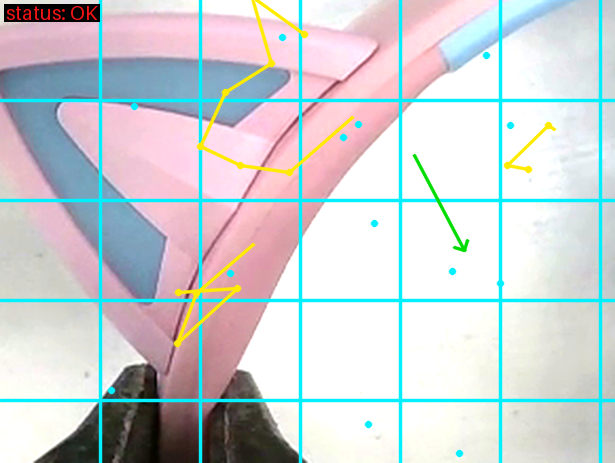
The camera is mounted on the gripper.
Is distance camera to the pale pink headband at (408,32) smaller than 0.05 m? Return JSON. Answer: {"answer": false}
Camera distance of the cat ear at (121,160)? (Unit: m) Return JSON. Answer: {"answer_m": 0.108}
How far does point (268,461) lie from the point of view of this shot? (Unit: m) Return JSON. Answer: {"answer_m": 0.097}
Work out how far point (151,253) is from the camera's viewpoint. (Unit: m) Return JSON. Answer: {"answer_m": 0.113}
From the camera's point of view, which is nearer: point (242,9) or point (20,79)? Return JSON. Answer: {"answer": "point (20,79)"}
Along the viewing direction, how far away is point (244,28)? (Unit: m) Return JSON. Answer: {"answer_m": 0.103}
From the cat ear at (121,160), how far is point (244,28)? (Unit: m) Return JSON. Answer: {"answer_m": 0.023}
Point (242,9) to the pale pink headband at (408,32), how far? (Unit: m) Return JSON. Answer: {"answer_m": 0.097}
